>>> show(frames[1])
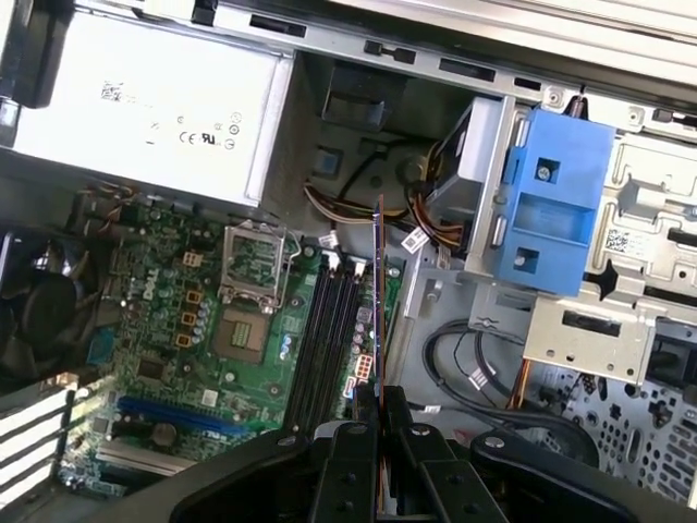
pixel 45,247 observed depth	246 millimetres
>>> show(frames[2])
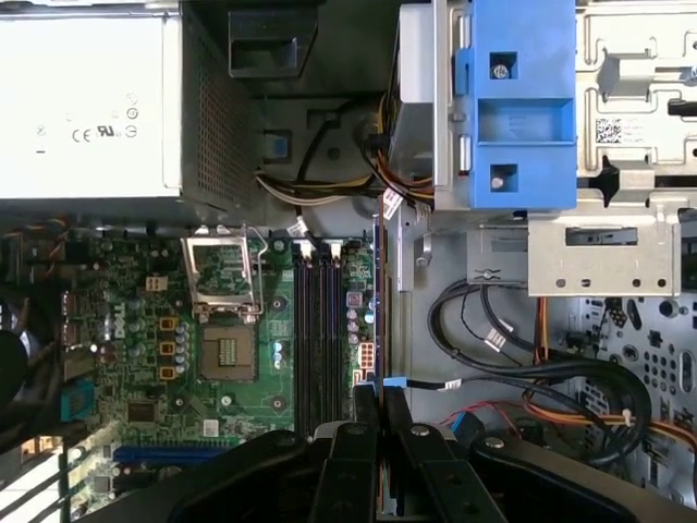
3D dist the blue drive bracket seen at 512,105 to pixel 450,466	136 millimetres
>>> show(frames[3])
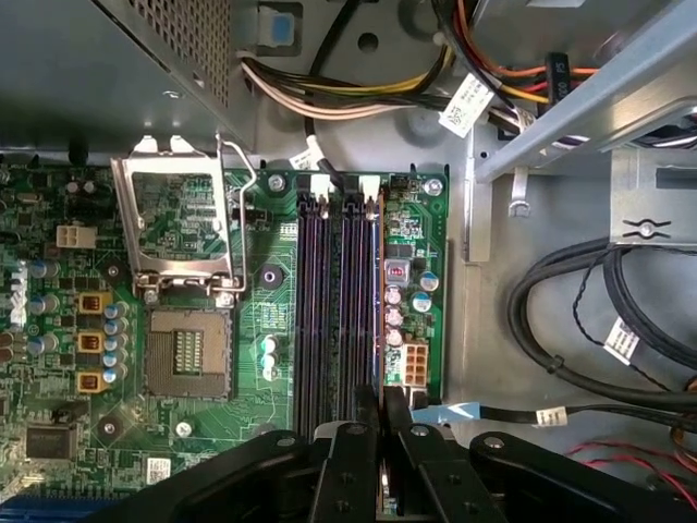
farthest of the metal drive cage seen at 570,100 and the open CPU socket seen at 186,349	the open CPU socket
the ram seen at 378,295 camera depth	190 millimetres
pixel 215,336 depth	199 millimetres
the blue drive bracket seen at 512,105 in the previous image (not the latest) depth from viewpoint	167 millimetres
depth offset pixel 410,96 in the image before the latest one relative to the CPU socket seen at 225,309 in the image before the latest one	-141 millimetres
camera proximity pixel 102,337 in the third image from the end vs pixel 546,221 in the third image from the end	pixel 546,221 in the third image from the end
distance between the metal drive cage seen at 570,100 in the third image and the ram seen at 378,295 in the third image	108 millimetres
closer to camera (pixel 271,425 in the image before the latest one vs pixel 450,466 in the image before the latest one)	pixel 450,466 in the image before the latest one
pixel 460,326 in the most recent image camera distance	208 millimetres
